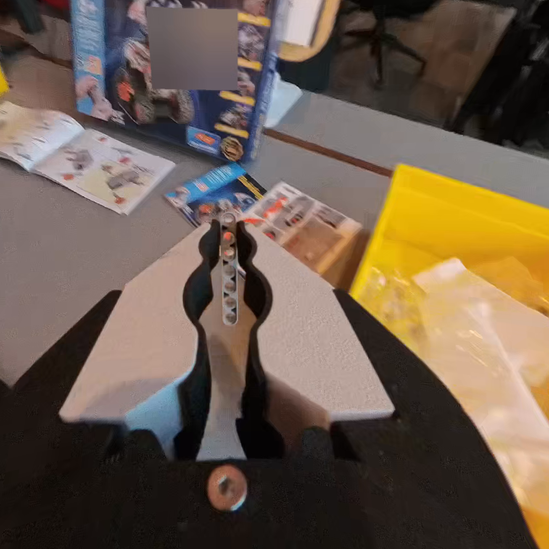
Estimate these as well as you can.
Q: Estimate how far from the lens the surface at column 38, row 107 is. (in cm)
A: It's 54.8 centimetres away.
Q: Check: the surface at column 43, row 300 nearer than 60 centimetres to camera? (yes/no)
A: yes
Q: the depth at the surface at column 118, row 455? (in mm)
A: Roughly 59 millimetres from the viewpoint.
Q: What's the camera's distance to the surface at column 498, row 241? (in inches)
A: Roughly 16.3 inches.
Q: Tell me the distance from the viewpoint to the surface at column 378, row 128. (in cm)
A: The depth is 60.9 centimetres.
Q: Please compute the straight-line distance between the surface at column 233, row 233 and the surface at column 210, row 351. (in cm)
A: Just about 24.3 centimetres.
